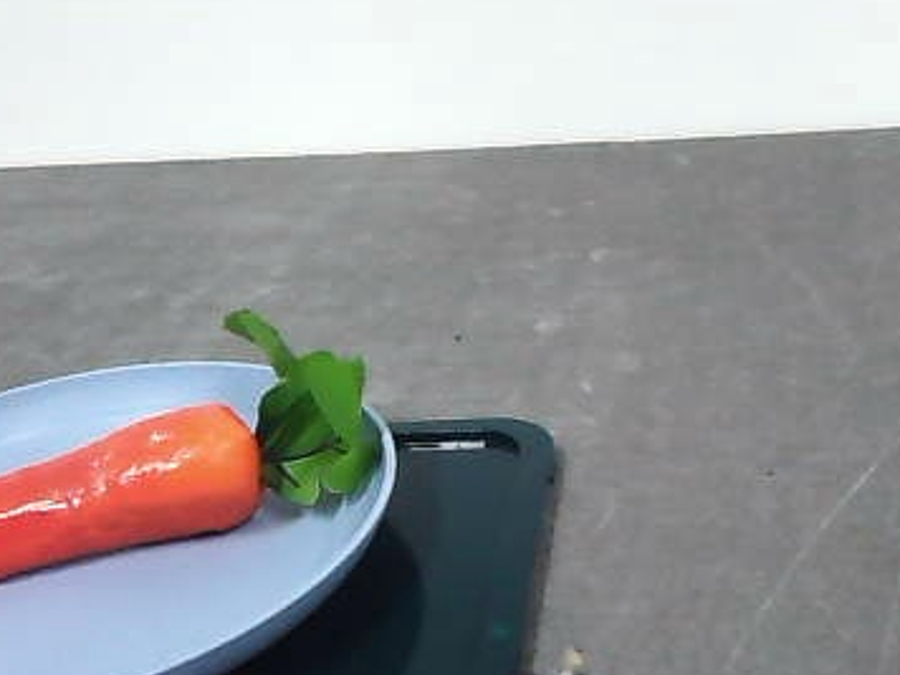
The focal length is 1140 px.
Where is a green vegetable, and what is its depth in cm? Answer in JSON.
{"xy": [322, 451], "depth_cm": 37.0}
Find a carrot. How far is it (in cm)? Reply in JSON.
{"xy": [175, 474], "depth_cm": 34.9}
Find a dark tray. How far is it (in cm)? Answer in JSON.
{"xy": [413, 650], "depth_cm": 32.4}
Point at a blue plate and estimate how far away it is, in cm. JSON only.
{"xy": [64, 650], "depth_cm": 32.8}
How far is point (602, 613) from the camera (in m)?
0.339
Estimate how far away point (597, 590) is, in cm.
34.7
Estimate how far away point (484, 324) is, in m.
0.518
